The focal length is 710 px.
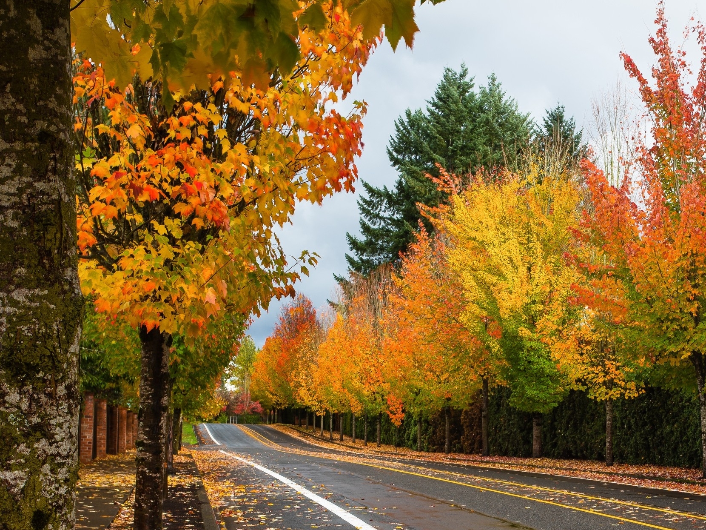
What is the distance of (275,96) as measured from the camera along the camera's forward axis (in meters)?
7.05

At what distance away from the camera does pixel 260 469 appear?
78.4 feet

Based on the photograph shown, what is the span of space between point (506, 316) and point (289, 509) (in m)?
13.5

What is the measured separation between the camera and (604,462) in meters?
23.9

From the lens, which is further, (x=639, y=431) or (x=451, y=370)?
(x=451, y=370)

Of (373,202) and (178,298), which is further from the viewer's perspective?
(373,202)

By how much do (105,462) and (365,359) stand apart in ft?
75.9

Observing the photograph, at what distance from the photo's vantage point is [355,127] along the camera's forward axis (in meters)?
7.18

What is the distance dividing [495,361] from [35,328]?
24.6m

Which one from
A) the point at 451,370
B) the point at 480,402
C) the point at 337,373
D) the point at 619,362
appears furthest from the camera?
the point at 337,373

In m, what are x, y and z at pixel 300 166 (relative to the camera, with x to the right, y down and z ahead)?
(-0.54, -1.01, 7.29)

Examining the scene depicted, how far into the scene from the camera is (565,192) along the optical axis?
86.0 feet

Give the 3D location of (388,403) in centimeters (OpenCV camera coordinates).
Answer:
(213, 835, 4264)

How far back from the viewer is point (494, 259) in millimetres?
25452

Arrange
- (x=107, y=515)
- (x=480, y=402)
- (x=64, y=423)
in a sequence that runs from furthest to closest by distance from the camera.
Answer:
1. (x=480, y=402)
2. (x=107, y=515)
3. (x=64, y=423)

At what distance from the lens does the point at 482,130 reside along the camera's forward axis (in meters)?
50.2

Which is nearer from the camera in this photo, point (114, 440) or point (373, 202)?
point (114, 440)

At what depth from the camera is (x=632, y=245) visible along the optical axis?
1808 cm

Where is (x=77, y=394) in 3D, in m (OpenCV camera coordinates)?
(-1.08, 0.51, 2.75)

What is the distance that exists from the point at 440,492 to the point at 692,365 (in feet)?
25.9

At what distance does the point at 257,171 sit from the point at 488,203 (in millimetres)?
20970

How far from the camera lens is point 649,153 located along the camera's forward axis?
67.5ft

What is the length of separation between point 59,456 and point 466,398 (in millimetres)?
29389
